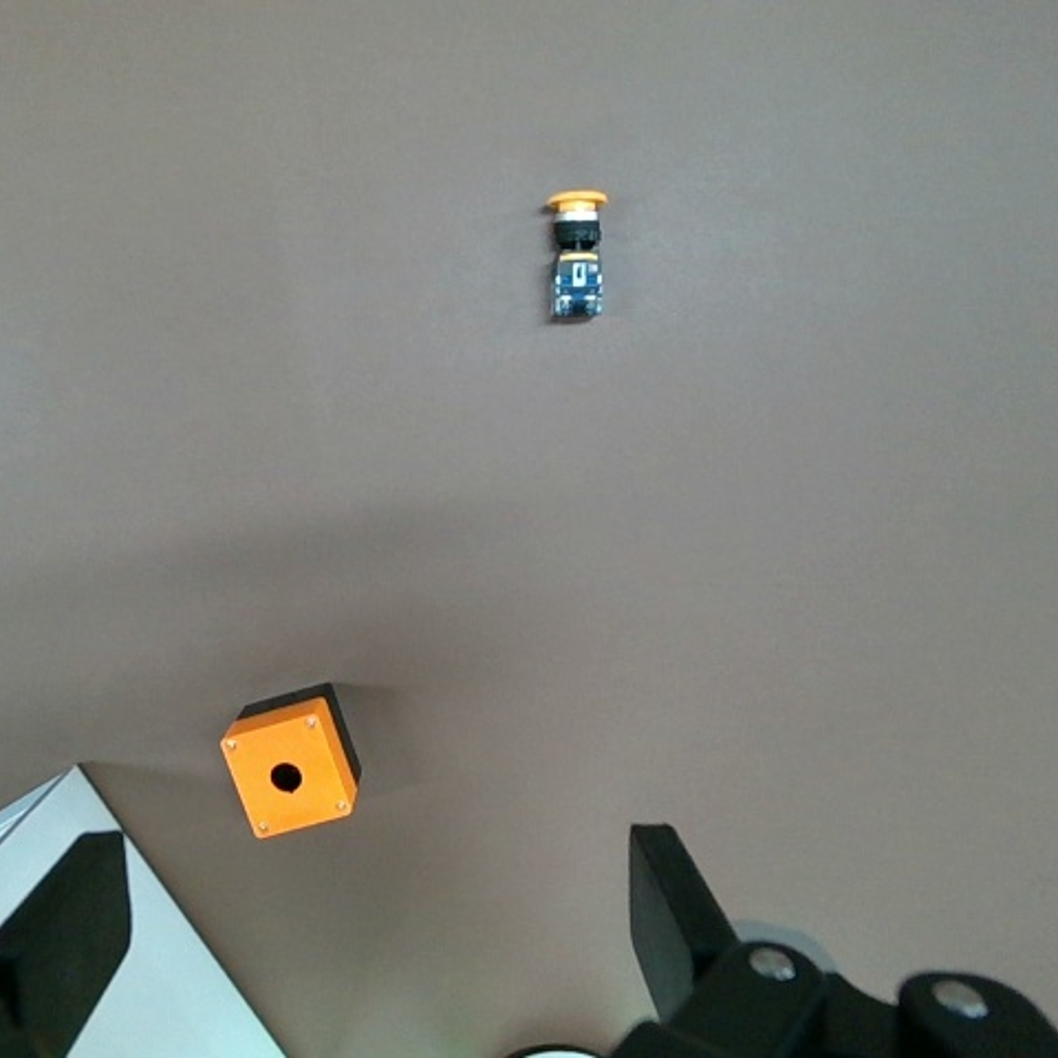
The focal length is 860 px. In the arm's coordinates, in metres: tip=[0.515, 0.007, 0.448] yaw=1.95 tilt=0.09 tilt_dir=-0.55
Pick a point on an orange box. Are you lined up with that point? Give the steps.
Orange box: at (289, 754)
Going straight down, the gripper lands at: (457, 510)
Gap right in the picture ≈ -0.113 m
Gap up in the picture ≈ -0.159 m
Picture right, in the arm's axes = (cos(yaw), sin(yaw)) = (cos(1.95), sin(1.95)) = (-0.370, 0.929)
Picture up, in the arm's axes = (-sin(yaw), cos(yaw)) = (-0.929, -0.370)
Move = gap right × picture right + gap up × picture up = -0.113 × (-0.370, 0.929) + (-0.159) × (-0.929, -0.370) = (0.190, -0.046) m
New position = tip + move = (0.515, 0.007) + (0.190, -0.046) = (0.705, -0.039) m
Distance to move = √(0.190² + (-0.046)²) = 0.195 m
Lined up (within 0.02 m)? 0.195 ≥ 0.02, so no
